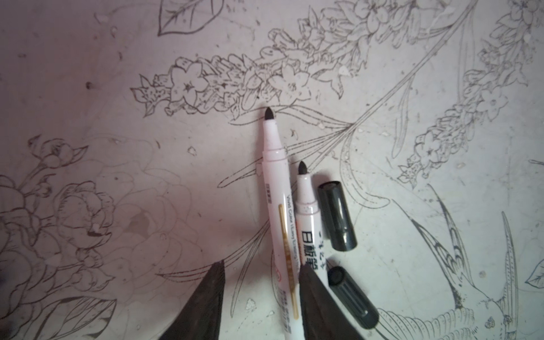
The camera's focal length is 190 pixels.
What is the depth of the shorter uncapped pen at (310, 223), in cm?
9.9
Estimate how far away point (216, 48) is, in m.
0.097
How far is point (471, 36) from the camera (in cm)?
11.5
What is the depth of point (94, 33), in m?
0.090
